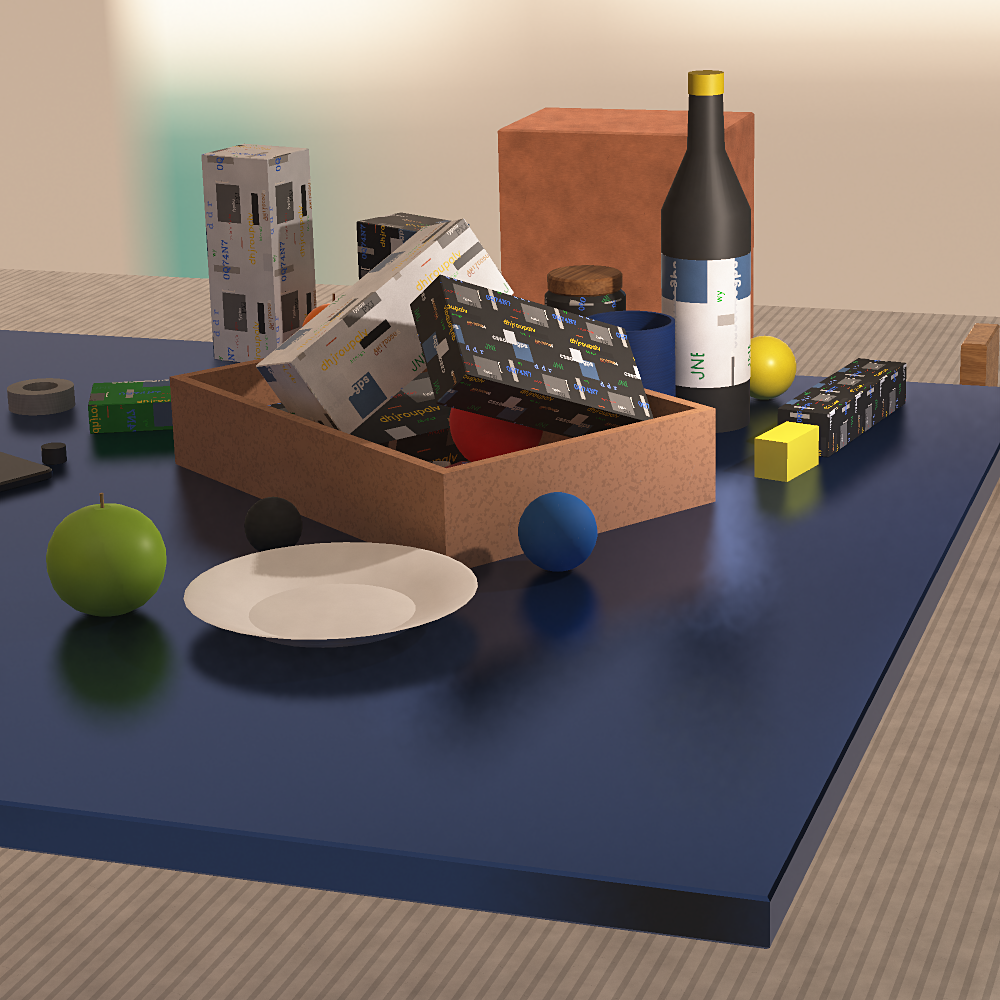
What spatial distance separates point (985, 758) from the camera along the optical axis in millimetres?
3669

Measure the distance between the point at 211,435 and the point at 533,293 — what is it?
287.1cm

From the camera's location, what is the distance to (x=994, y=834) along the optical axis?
11.207 feet

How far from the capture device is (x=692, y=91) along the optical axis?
203.2 centimetres

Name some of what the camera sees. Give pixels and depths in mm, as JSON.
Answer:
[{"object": "ball", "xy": [770, 367], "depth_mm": 2157}]

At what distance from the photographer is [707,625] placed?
163.8cm

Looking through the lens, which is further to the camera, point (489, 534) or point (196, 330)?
point (196, 330)

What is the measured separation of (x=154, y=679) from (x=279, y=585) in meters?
0.17

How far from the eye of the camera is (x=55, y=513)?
6.286ft

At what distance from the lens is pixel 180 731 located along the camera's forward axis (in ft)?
4.87

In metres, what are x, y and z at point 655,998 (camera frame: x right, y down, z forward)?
(0.190, 0.610, 2.996)

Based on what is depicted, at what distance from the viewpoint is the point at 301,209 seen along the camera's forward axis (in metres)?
2.35

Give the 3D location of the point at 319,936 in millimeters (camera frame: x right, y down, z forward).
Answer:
(-234, 566, 3174)

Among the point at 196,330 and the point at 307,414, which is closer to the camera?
the point at 307,414

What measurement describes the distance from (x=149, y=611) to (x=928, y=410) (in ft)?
2.56

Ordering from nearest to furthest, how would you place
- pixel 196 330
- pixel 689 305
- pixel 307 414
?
pixel 307 414 → pixel 689 305 → pixel 196 330

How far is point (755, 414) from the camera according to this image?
2143 millimetres

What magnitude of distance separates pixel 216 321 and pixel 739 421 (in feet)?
1.85
